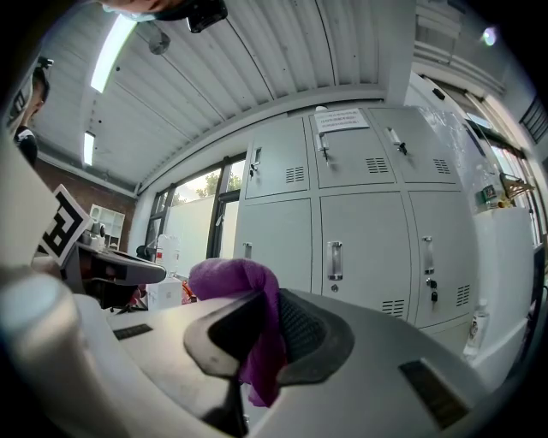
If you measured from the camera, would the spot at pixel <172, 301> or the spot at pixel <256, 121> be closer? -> spot at pixel <172, 301>
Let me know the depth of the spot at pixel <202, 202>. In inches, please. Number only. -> 73.0
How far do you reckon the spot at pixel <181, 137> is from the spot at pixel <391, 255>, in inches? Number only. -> 104.9
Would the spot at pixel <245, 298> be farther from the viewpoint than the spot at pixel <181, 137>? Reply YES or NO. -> NO
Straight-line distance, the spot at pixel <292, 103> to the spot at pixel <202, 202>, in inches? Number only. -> 70.7
